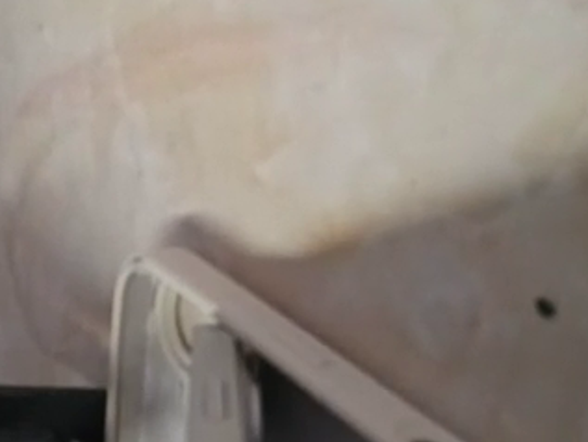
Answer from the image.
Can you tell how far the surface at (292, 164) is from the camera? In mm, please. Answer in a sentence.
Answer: The z-distance from the camera to the surface at (292, 164) is 171 millimetres.
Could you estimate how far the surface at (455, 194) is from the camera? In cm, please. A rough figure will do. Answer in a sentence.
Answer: Measured from the camera, the surface at (455, 194) is 14 centimetres away.
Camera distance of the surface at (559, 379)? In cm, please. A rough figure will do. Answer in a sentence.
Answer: In this image, the depth of the surface at (559, 379) is roughly 13 centimetres.
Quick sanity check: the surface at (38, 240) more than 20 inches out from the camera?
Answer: no
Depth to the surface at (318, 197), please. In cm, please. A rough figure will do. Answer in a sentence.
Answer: Seen from the camera, the surface at (318, 197) lies at a depth of 17 centimetres.
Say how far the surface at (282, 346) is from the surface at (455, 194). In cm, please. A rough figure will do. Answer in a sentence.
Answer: The direct distance between the surface at (282, 346) and the surface at (455, 194) works out to 4 centimetres.
